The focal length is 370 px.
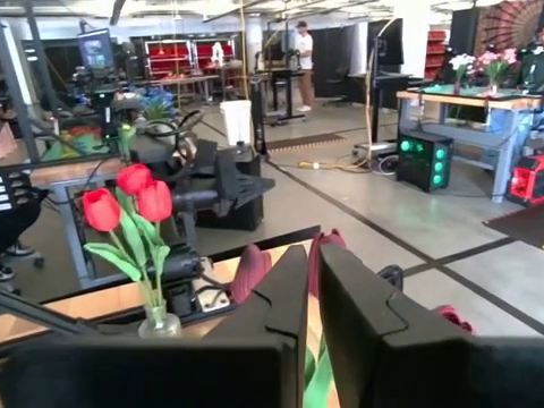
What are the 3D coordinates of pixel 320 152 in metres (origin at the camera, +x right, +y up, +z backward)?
(0.633, 0.680, -4.819)

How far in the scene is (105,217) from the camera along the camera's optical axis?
1.224 ft

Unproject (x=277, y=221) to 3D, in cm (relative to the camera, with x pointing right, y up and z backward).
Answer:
(4.1, -14.3, -300.3)

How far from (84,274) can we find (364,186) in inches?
103.45

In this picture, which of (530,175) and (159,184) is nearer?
(159,184)

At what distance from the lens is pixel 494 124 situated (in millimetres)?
2963

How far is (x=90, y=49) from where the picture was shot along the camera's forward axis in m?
2.87

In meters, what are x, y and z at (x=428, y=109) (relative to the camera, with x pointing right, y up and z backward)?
(1.544, 0.932, -3.581)

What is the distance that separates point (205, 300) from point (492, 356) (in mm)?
716

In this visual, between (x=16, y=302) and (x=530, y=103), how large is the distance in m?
3.41

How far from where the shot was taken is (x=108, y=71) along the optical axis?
289.5cm

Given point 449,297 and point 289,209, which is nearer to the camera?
point 449,297

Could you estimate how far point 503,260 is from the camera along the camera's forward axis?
225.7cm

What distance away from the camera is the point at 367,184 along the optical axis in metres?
3.65

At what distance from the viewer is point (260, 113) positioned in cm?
450.7

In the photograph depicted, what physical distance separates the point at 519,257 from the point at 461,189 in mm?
1171

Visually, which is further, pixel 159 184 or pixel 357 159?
pixel 357 159

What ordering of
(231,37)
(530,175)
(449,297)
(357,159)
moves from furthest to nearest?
(231,37) > (357,159) > (530,175) > (449,297)

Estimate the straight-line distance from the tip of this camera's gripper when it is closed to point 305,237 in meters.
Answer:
0.86

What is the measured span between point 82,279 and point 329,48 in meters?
4.83

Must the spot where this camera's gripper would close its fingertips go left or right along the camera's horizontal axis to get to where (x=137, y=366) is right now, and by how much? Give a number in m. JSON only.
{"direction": "left", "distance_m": 0.022}

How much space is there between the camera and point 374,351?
0.06 metres

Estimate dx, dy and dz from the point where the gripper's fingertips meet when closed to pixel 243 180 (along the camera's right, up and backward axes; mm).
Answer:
(-57, 55, -481)

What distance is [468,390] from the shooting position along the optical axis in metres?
0.04

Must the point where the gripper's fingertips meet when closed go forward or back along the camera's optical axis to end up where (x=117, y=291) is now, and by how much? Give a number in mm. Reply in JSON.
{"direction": "forward", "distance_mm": 641}

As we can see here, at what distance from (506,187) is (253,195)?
10.240 ft

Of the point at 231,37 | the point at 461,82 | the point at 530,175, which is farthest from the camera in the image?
the point at 231,37
